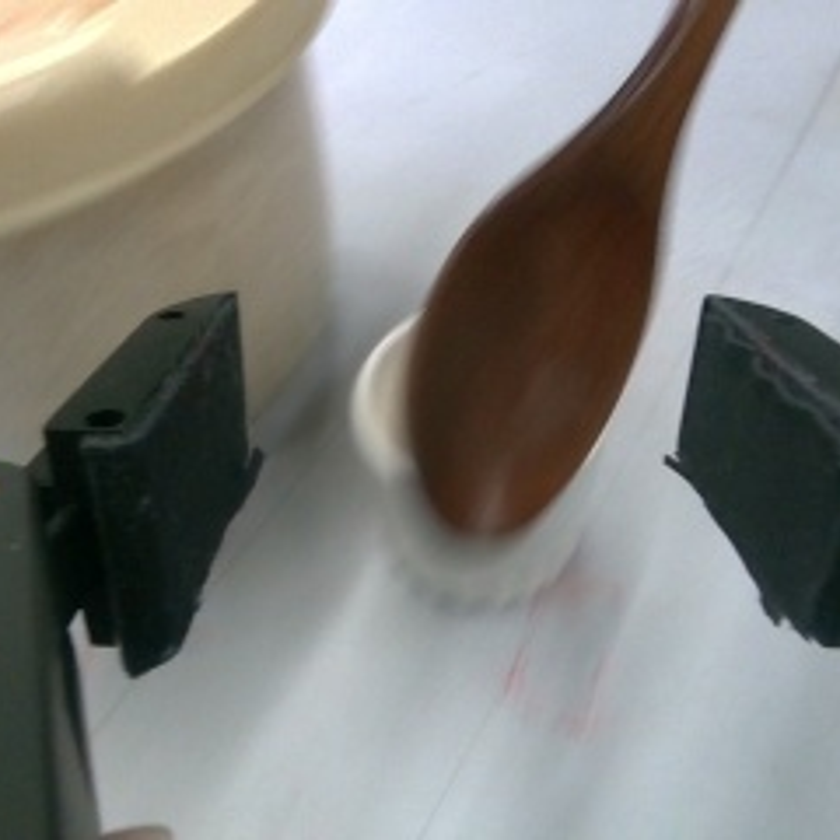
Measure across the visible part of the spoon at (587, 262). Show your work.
Real size ≈ 3.8 cm
Edge pixels: (478, 223), (652, 286)
Size in the image = sqrt((652 - 478)^2 + (286 - 223)^2) = 185 px
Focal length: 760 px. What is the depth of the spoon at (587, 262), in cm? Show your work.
Distance from the camera = focal length * real size / size in the image = 760 * 3.8 / 185 = 15.6 cm
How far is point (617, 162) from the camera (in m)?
0.136
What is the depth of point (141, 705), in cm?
21.9
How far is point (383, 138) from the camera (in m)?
0.373
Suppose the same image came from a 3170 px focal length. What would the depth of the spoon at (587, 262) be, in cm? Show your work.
Distance from the camera = focal length * real size / size in the image = 3170 * 3.8 / 185 = 65.1 cm
